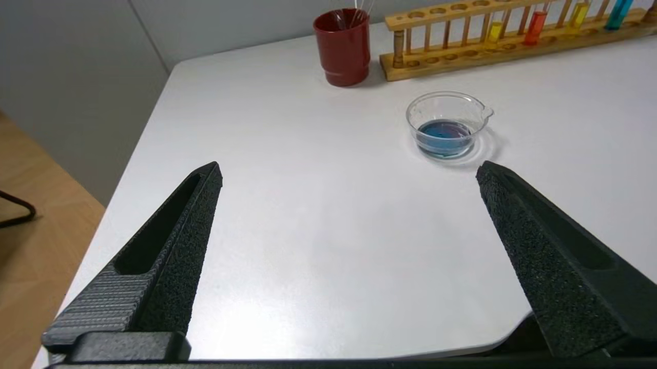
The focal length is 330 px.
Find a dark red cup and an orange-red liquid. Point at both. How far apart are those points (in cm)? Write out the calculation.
Dark red cup: at (343, 44), depth ≈ 46.3 cm
Orange-red liquid: at (537, 23), depth ≈ 46.4 cm
Offset across the image ≈ 27.6 cm
Depth offset = 46.4 - 46.3 = 0.1 cm
Total distance = √(offset across the image² + depth offset²) = √(27.6² + 0.1²) = 27.6 cm
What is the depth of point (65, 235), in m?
1.591
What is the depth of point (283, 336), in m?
0.273
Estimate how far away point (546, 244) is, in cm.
8.3
